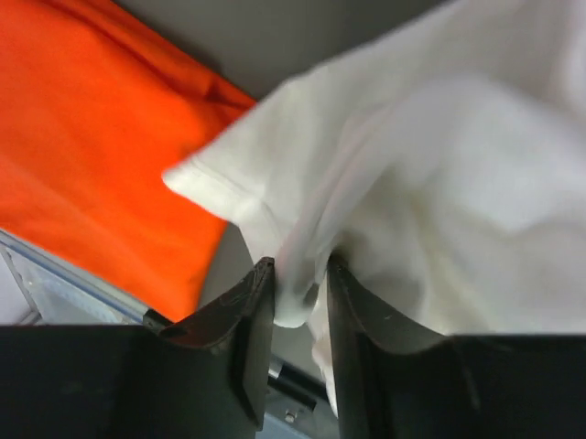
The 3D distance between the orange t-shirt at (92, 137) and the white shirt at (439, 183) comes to 0.172 m.
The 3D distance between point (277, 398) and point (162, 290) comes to 0.191 m.
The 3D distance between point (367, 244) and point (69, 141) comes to 0.171 m.
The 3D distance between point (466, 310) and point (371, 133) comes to 0.091 m.
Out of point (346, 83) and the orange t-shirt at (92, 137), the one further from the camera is the orange t-shirt at (92, 137).
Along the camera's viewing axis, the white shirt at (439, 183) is 0.132 m out.
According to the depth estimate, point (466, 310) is 0.157 m from the camera.
